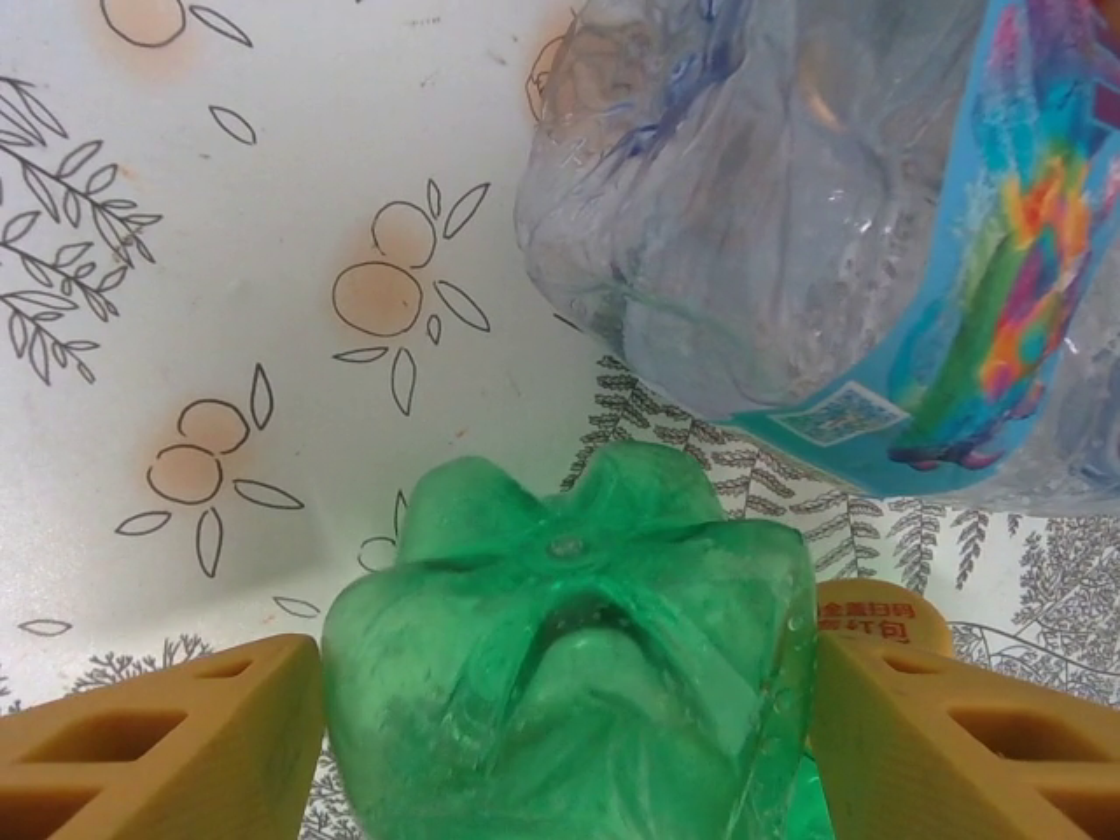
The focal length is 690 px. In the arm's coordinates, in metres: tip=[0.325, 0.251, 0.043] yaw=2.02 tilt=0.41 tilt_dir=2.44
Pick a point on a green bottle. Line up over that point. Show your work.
Green bottle: pixel (569, 755)
Where the gripper would land: (566, 669)
Error right in the picture ~ -0.007 m
Error up in the picture ~ 0.004 m
Picture right, in the arm's axes = (cos(yaw), sin(yaw)) = (cos(2.02), sin(2.02)) = (-0.434, 0.901)
Picture up, in the arm's axes = (-sin(yaw), cos(yaw)) = (-0.901, -0.434)
Move = error right * picture right + error up * picture up = -0.007 * (-0.434, 0.901) + 0.004 * (-0.901, -0.434) = (-0.001, -0.008) m
New position = tip + move = (0.325, 0.251) + (-0.001, -0.008) = (0.324, 0.243) m
Distance to move = sqrt((-0.001)**2 + (-0.008)**2) = 0.008 m
Lined up before moving (within 0.02 m)? 0.008 < 0.02, so yes
